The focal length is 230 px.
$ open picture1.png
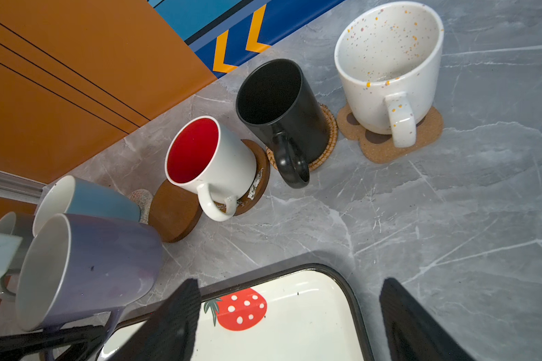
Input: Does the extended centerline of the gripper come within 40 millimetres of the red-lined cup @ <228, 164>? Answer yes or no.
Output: No
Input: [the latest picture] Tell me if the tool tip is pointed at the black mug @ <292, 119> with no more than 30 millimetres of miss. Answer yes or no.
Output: Yes
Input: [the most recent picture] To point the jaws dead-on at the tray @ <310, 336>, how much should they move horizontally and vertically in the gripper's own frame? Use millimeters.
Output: 19 right / 158 down
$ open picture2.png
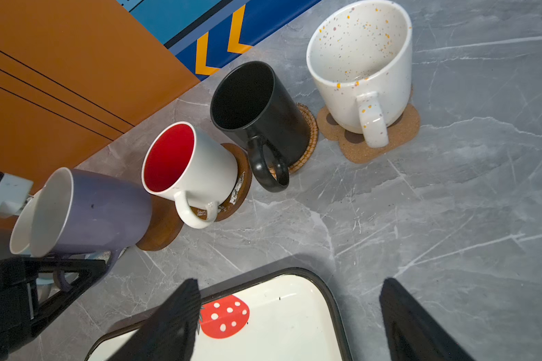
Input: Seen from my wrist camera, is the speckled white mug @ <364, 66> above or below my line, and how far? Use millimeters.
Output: 56 up
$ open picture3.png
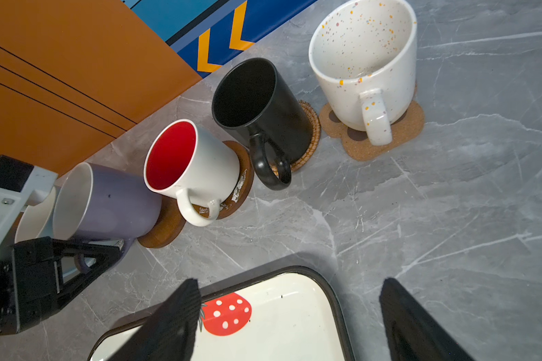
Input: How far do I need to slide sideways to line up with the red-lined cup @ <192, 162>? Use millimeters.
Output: 103 left
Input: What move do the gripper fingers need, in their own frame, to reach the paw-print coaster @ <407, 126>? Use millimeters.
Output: 125 right / 4 up / 173 forward
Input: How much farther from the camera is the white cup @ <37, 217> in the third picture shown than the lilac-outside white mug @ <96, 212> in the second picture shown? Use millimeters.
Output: 85
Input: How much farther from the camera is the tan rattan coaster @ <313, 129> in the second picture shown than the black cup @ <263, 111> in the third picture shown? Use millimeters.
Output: 89
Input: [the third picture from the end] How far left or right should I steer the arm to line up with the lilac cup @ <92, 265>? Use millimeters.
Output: 170 left
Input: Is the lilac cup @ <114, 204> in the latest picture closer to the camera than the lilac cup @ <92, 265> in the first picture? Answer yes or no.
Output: No
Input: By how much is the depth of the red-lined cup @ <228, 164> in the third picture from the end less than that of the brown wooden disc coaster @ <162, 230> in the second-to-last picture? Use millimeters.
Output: 73
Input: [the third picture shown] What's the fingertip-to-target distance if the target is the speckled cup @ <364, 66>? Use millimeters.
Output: 251
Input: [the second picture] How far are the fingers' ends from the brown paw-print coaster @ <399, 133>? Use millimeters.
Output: 209
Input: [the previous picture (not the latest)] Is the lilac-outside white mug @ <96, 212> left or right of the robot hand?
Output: left
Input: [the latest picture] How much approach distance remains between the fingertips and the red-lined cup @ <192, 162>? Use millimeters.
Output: 155
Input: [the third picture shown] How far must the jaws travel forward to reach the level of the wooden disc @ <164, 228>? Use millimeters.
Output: 203
